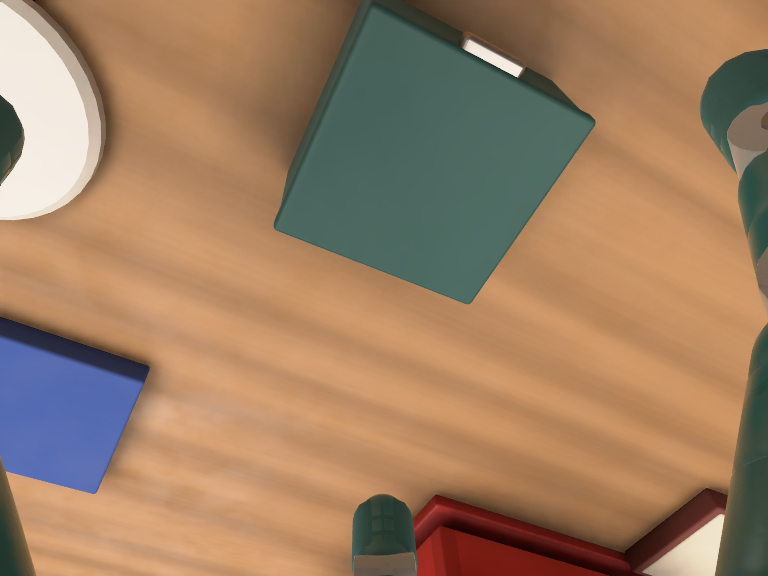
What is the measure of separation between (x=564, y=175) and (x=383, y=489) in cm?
25.0

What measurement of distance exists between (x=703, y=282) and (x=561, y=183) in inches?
4.25

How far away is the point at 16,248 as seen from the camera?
298mm

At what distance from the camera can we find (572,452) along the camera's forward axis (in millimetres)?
406

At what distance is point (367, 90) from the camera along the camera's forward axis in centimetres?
20.8

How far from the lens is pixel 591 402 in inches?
14.92

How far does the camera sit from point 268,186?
28.5 centimetres

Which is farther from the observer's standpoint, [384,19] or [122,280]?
[122,280]

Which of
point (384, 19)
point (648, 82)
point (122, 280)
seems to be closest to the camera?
point (384, 19)

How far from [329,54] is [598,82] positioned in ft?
0.39

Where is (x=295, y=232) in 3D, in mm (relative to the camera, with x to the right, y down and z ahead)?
(-35, -22, 239)

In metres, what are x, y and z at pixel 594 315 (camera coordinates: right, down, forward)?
(0.119, 0.016, 0.339)

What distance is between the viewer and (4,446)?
356 millimetres

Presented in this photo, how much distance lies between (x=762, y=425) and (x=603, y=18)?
9.17 inches

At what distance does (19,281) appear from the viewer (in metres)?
0.31

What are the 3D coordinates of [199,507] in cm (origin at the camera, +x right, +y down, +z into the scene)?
(-12.9, 15.4, 42.1)

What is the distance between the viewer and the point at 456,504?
0.42m

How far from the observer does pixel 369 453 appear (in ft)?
1.30

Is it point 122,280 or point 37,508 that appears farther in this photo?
point 37,508

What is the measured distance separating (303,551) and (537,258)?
29.5 cm

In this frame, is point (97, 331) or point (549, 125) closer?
point (549, 125)

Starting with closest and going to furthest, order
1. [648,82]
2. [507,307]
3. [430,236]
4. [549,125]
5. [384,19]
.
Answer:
[384,19] < [549,125] < [430,236] < [648,82] < [507,307]

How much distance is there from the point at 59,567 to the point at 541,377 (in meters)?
0.39
